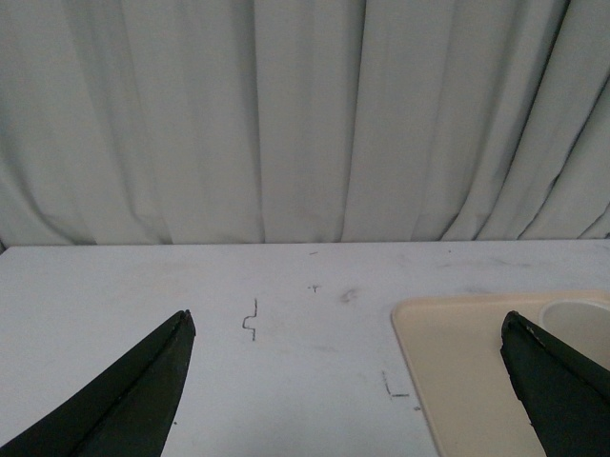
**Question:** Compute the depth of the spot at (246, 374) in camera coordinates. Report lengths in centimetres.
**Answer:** about 38.7 centimeters

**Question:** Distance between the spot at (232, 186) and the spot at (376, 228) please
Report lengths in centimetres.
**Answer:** about 22.2 centimeters

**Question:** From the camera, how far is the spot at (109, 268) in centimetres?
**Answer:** about 53.8 centimeters

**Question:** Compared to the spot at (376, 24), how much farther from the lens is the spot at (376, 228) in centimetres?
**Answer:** about 17.6 centimeters

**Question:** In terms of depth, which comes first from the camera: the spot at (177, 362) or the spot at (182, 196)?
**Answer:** the spot at (177, 362)

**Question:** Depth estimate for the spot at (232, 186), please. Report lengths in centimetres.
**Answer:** about 51.5 centimeters

